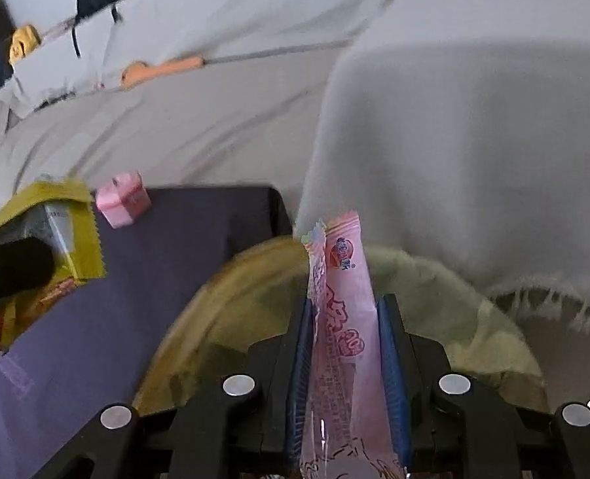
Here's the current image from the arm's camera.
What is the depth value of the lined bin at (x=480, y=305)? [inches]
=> Roughly 9.0 inches.
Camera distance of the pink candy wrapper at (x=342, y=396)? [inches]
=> Around 4.5 inches.
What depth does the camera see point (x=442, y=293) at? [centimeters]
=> Point (x=442, y=293) sits about 25.2 centimeters away.
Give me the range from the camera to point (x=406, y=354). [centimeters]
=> Close to 9.4 centimeters.
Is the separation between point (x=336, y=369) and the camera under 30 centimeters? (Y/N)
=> Y.
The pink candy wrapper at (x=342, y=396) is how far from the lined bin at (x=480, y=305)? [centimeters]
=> Around 15.1 centimeters.
